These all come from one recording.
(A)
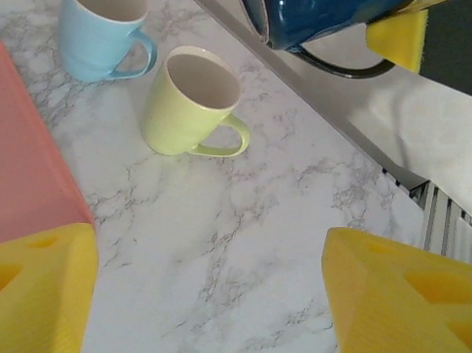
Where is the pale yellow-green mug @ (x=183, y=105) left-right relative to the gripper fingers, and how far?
Left by 0.027 m
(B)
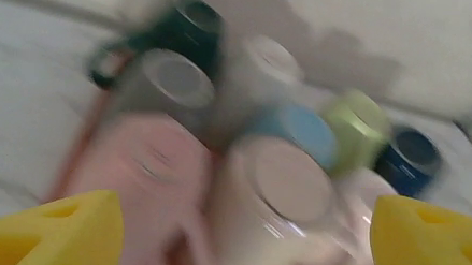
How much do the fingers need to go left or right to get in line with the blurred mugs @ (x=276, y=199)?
Right by 0.018 m
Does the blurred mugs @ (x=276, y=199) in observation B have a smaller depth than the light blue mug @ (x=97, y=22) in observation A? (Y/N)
Y
